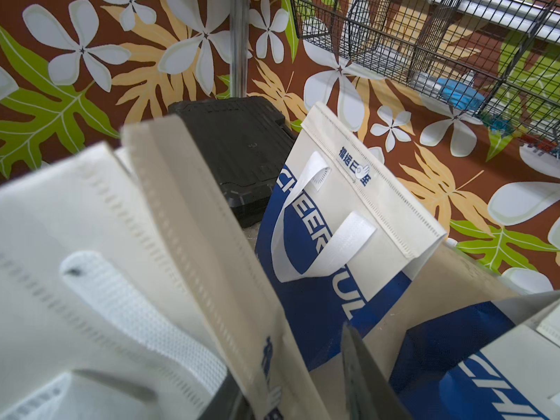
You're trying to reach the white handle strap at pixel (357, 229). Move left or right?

right

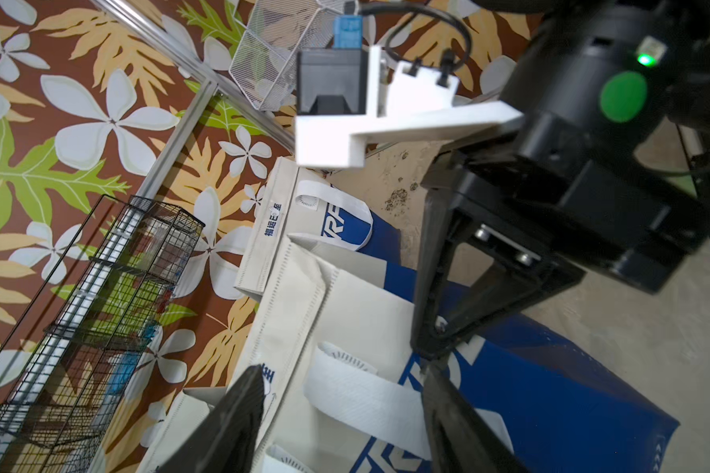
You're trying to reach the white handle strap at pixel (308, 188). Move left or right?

left

